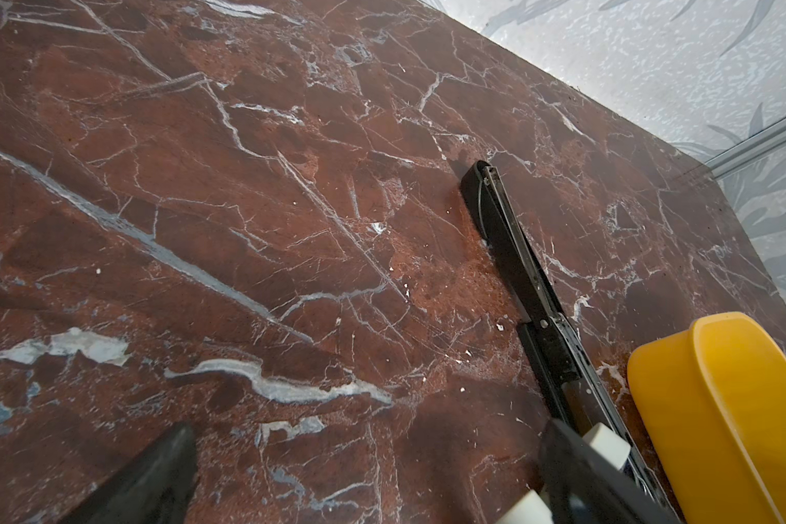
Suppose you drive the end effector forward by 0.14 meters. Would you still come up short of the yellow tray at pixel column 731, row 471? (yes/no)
No
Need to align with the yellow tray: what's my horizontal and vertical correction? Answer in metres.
Right by 0.255 meters, then down by 0.153 meters
